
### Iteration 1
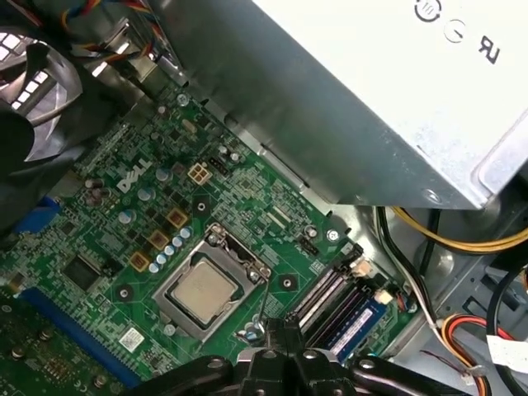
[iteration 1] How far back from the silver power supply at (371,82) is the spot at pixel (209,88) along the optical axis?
The difference in camera distance, the spot at pixel (209,88) minus the silver power supply at (371,82), is 4.8 inches.

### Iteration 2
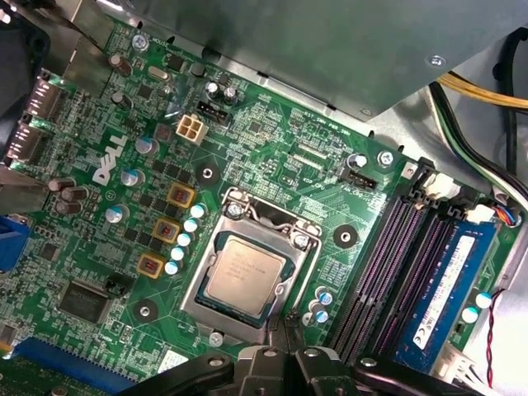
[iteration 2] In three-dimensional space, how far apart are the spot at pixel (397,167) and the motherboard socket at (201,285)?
From the spot at pixel (397,167) to the motherboard socket at (201,285) it is 4.5 inches.
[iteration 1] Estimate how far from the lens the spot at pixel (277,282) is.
The camera depth at the spot at pixel (277,282) is 8.5 inches.
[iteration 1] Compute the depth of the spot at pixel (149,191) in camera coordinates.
Looking through the camera, the spot at pixel (149,191) is about 8.2 inches away.
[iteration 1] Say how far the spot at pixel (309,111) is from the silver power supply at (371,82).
The direct distance between the spot at pixel (309,111) and the silver power supply at (371,82) works out to 1.3 inches.
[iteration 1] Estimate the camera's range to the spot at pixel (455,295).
From the lens, the spot at pixel (455,295) is about 8.9 inches away.
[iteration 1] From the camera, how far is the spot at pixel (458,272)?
Measured from the camera, the spot at pixel (458,272) is 9.1 inches away.
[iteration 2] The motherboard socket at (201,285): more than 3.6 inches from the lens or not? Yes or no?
yes
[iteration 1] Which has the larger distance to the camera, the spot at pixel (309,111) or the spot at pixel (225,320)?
Seen from the camera, of the spot at pixel (309,111) and the spot at pixel (225,320) the further one is the spot at pixel (225,320).
